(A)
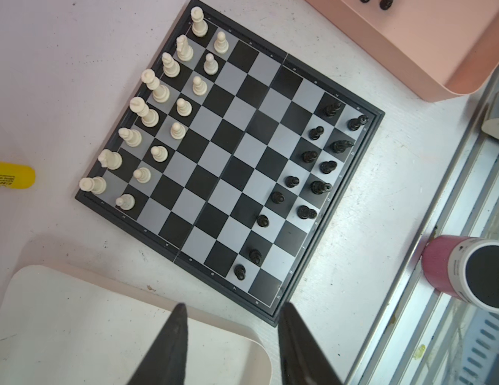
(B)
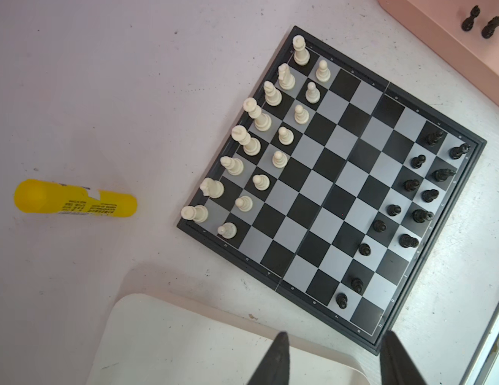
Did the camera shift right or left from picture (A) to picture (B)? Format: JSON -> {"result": "left"}
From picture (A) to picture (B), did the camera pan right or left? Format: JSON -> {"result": "left"}
